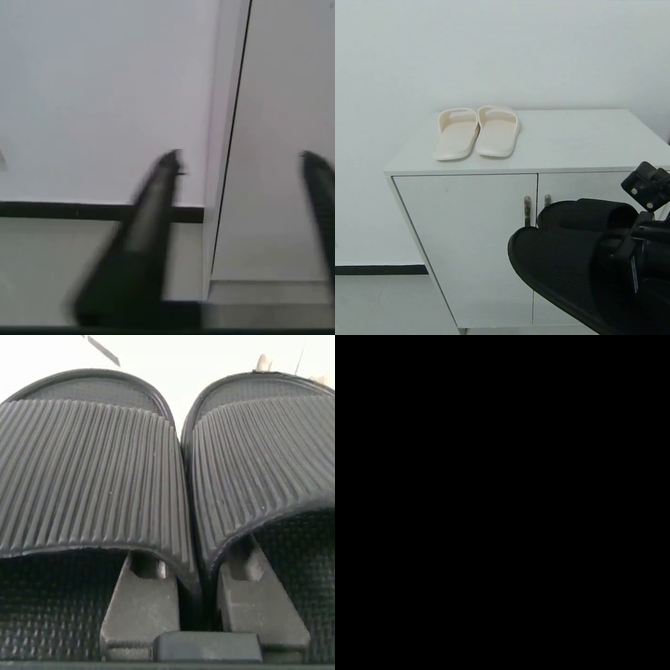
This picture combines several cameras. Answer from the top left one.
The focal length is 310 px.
Based on this photo, what's the distance between the closed cabinet at column 321, row 139 and pixel column 48, row 140 in centimetres?
Answer:
56.7
Distance from pixel column 38, row 83 to pixel column 129, row 79 in centimetres?
Answer:
17.2
Distance from camera to the closed cabinet at column 321, row 139: does it exceed 26 centimetres? Write 1 for yes and 0 for no.
Answer:
1
How far is pixel column 262, row 284 from where the picture was taken in centimetres?
Answer:
69.0
camera-to-pixel column 9, row 224 minus camera-to-pixel column 129, row 79 in centimetres?
Answer:
26.5
dist pixel column 144, row 42 to pixel column 240, row 313 in centimetres?
Answer:
59.3
